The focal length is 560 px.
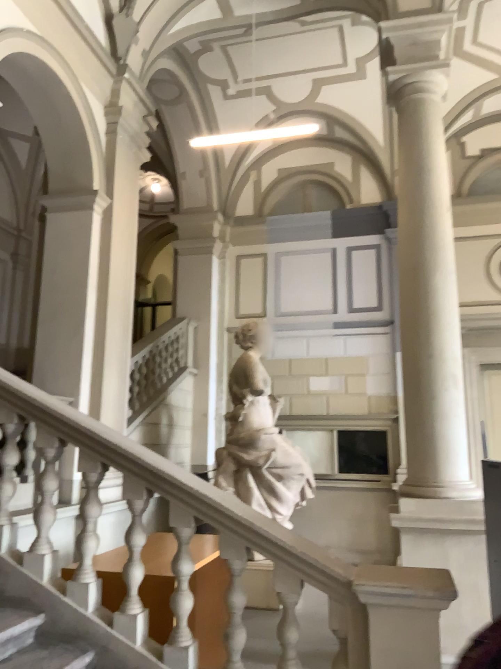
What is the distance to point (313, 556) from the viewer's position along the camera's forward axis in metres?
2.62

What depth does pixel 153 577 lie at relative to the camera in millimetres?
2922

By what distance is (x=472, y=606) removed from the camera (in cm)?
288

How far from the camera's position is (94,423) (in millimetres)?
2994

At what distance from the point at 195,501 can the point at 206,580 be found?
0.37 meters

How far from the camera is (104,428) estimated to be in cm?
298

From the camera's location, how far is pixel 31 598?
2885 mm

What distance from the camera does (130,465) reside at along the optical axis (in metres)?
2.89

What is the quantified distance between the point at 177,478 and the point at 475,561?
5.35 feet

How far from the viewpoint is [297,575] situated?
2.66 meters

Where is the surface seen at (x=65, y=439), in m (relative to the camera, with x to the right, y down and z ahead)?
(-0.99, 0.60, 3.03)

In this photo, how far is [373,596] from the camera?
96.5 inches

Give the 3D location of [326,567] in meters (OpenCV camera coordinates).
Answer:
(0.35, 1.09, 2.56)

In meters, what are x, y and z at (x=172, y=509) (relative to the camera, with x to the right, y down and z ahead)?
(-0.41, 0.96, 2.97)
